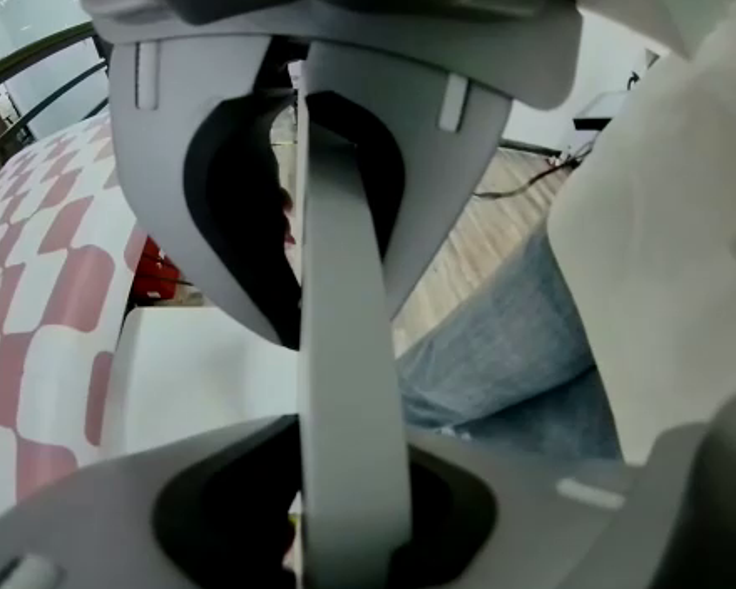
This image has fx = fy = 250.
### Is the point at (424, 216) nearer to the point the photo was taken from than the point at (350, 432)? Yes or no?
No.

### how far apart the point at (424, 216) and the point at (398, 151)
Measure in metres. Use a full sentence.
The distance separating the point at (424, 216) and the point at (398, 151) is roughly 0.023 m.

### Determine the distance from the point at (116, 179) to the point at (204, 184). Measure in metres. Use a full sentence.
The direct distance between the point at (116, 179) and the point at (204, 184) works out to 0.290 m.

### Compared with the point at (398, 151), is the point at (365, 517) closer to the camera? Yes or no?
Yes.

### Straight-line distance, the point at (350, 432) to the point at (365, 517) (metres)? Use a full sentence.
Measured in 3D, the distance from the point at (350, 432) to the point at (365, 517) is 0.015 m.

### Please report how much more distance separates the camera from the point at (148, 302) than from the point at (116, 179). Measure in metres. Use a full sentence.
The camera's distance to the point at (148, 302) is greater than its distance to the point at (116, 179) by 0.607 m.

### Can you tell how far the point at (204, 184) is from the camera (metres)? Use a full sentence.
The point at (204, 184) is at a depth of 0.063 m.

